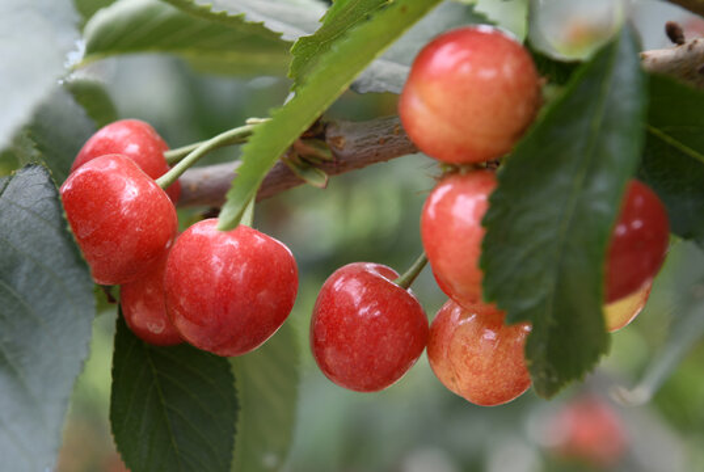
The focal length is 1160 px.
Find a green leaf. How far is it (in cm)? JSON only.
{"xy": [565, 215], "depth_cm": 16.8}
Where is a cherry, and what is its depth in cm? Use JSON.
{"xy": [469, 96], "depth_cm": 17.6}
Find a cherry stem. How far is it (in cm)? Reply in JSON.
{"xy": [203, 151], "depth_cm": 22.9}
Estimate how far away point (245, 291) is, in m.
0.205
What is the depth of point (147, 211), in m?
0.208
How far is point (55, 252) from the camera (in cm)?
19.7
